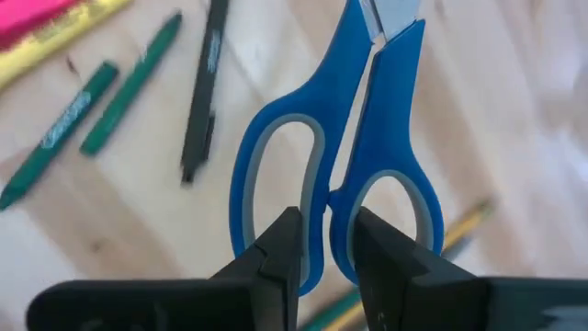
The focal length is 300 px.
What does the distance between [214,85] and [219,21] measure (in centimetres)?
3.4

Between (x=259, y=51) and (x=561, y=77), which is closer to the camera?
(x=259, y=51)

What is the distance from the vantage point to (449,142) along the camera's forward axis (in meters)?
0.219

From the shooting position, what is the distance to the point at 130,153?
6.21 inches

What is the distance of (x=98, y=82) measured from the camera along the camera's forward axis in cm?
14.7

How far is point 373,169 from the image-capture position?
96 mm

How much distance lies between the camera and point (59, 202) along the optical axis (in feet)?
0.489

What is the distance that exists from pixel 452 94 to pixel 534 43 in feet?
0.308

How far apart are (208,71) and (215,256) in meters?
0.104

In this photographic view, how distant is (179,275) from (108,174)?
6.7 centimetres

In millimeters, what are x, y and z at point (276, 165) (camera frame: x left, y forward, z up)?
(12, 181, 1)

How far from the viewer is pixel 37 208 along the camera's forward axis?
0.481 ft

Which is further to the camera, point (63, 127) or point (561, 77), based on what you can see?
point (561, 77)

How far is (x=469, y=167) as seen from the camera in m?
0.226

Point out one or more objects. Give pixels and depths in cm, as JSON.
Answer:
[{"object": "blue-handled plastic scissors", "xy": [354, 156], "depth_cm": 9.5}]

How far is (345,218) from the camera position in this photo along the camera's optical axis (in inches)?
3.75

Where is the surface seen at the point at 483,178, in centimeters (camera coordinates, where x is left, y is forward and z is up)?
(-14.6, 23.0, -0.9)
